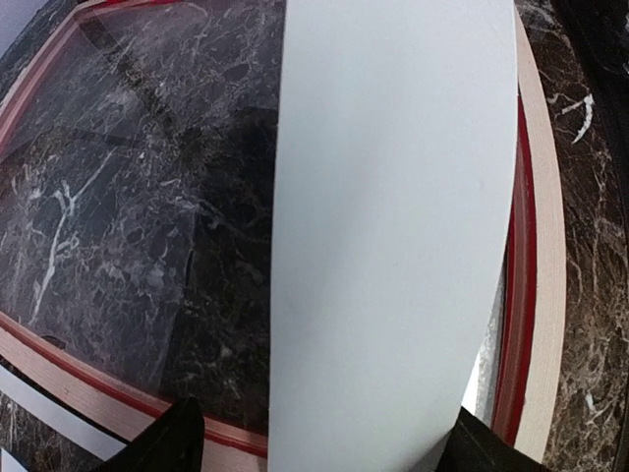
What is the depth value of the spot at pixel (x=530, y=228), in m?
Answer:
The spot at pixel (x=530, y=228) sits about 0.124 metres away.
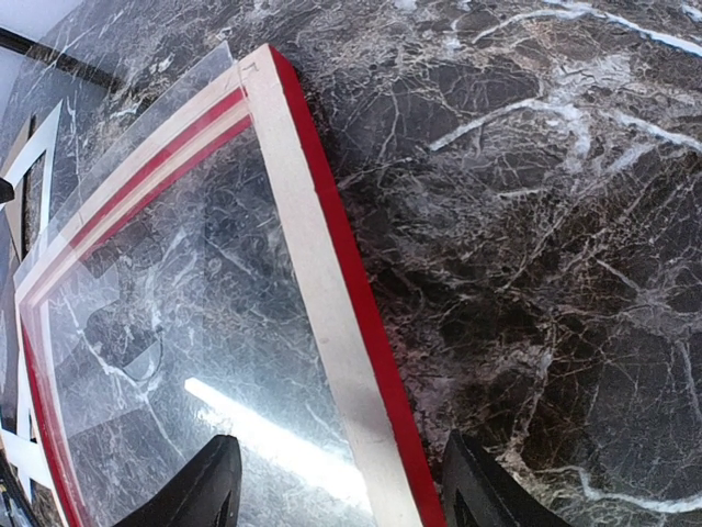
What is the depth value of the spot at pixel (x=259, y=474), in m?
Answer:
The spot at pixel (x=259, y=474) sits about 0.146 metres away.
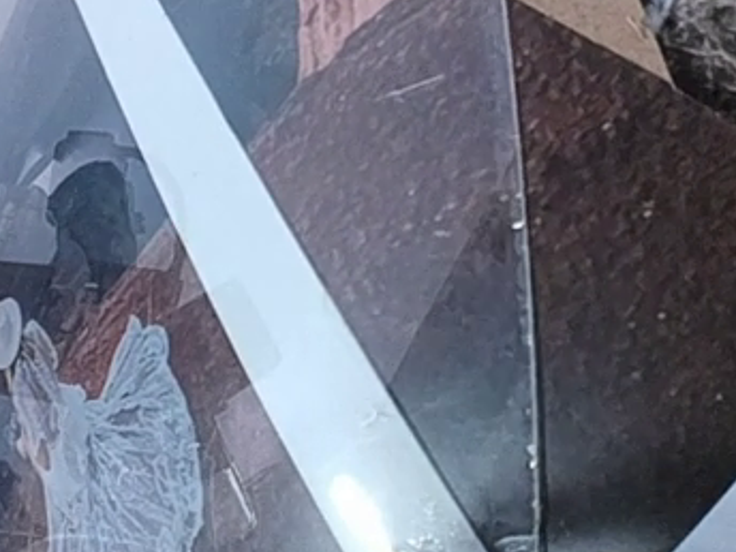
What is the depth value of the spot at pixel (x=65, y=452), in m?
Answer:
The spot at pixel (x=65, y=452) sits about 0.182 metres away.
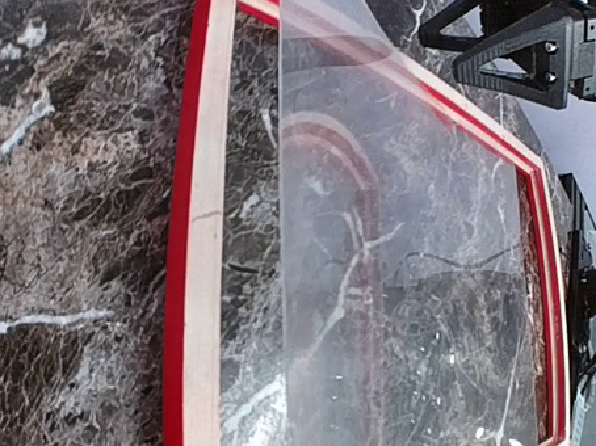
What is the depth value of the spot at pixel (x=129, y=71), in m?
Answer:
The spot at pixel (x=129, y=71) sits about 0.191 metres away.
